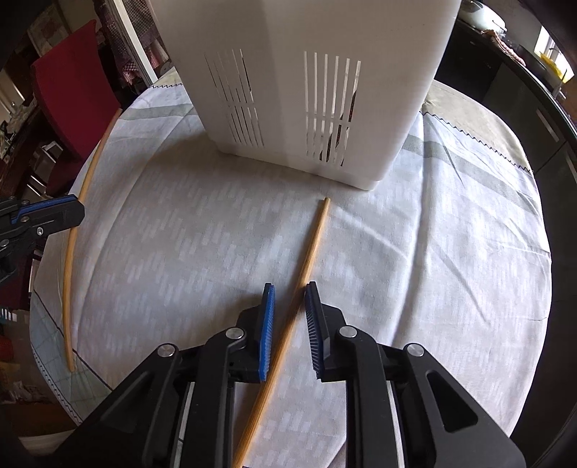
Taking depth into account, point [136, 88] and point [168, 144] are 193.8 centimeters apart.
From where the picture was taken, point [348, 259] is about 13.3 centimeters away.
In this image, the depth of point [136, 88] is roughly 122.4 centimeters.
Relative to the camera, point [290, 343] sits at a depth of 11.8 centimeters.
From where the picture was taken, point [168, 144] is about 18.2 centimeters away.
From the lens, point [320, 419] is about 9.9 centimeters away.
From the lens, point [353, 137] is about 10.4 centimeters away.
